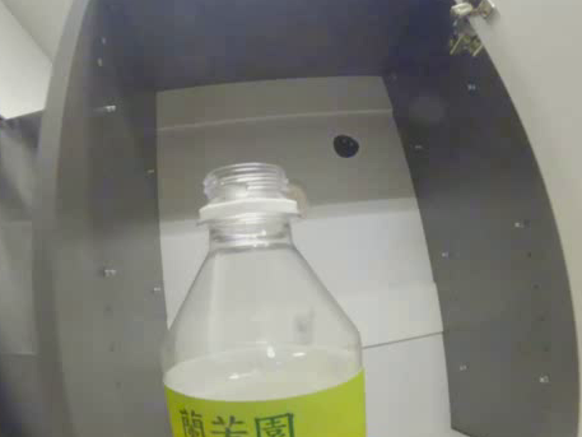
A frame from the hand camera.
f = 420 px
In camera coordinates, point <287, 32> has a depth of 48.0 centimeters.
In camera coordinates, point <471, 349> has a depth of 44.6 centimeters.
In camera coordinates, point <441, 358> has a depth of 51.1 centimeters.
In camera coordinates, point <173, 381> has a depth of 9.9 centimeters.
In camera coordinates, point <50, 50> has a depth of 215.1 centimeters.
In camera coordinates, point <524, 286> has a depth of 34.6 centimeters.
